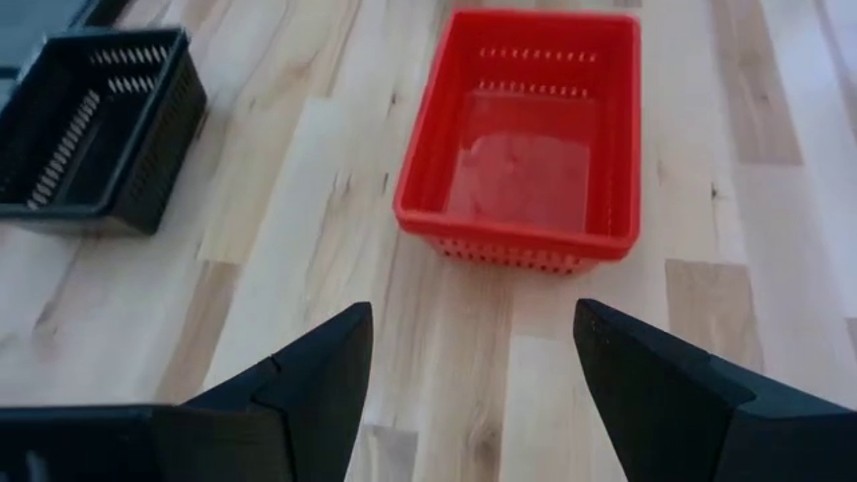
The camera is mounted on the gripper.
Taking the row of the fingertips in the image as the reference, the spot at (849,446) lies below it.
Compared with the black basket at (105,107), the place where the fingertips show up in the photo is lower.
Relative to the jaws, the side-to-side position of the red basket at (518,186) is 0.046 meters to the right.
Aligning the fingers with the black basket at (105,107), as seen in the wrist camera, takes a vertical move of 0.041 meters up.
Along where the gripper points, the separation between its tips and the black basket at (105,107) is 0.274 meters.
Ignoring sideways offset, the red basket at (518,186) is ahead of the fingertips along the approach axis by 0.186 meters.
